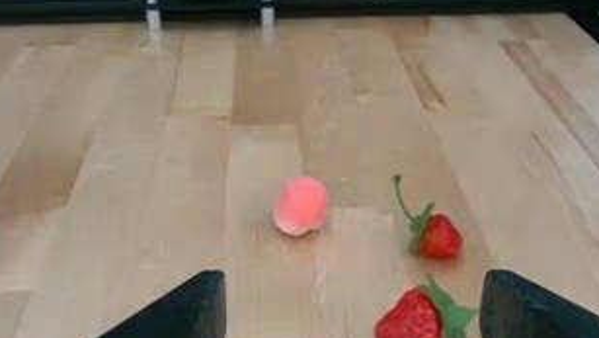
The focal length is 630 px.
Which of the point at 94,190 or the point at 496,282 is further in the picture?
the point at 94,190

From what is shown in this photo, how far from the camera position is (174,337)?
78 mm

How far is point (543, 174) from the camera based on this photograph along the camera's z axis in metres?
0.40

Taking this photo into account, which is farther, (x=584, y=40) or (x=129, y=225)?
(x=584, y=40)

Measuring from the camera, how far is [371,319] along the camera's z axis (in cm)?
29.5

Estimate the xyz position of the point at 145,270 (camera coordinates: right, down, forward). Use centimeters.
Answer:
(-7.9, 5.2, 32.3)

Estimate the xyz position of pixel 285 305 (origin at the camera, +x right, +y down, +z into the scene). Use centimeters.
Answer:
(-0.7, 6.6, 30.3)

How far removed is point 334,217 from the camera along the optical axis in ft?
1.18

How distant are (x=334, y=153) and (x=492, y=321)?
0.32 m

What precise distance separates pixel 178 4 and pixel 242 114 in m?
0.19

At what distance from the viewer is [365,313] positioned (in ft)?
0.98

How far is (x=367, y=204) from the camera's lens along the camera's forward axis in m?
0.37

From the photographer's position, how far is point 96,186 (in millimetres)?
385

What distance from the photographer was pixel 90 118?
1.492 feet

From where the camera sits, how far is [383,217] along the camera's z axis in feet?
1.18

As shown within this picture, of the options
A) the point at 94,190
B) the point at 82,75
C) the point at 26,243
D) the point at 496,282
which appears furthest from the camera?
the point at 82,75

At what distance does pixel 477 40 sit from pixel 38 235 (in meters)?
0.41

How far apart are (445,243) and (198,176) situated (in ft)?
0.52

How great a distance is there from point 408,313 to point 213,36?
38.1 centimetres

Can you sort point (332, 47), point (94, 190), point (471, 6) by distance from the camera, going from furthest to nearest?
point (471, 6)
point (332, 47)
point (94, 190)

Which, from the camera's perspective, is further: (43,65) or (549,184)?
(43,65)

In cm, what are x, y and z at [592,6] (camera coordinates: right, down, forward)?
(29.0, -16.0, 62.8)

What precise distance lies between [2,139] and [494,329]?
0.41 m
